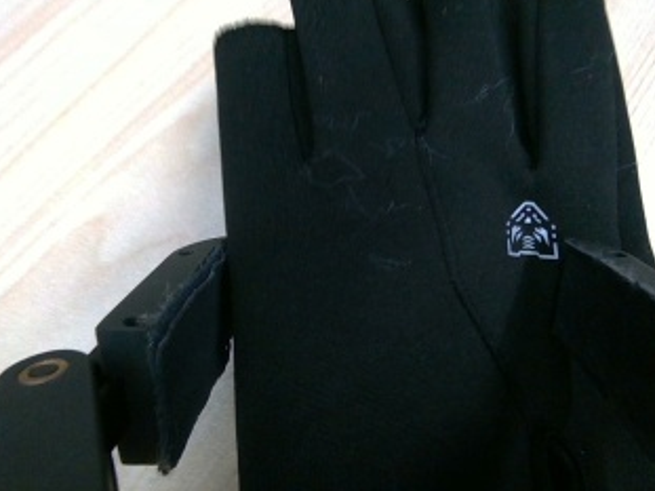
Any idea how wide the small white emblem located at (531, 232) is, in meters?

~0.011 meters

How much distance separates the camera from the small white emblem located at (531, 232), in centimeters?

~9.8 centimeters

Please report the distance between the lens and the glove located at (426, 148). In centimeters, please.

~10.2 centimeters

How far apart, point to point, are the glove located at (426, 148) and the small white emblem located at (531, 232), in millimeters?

~29 millimeters

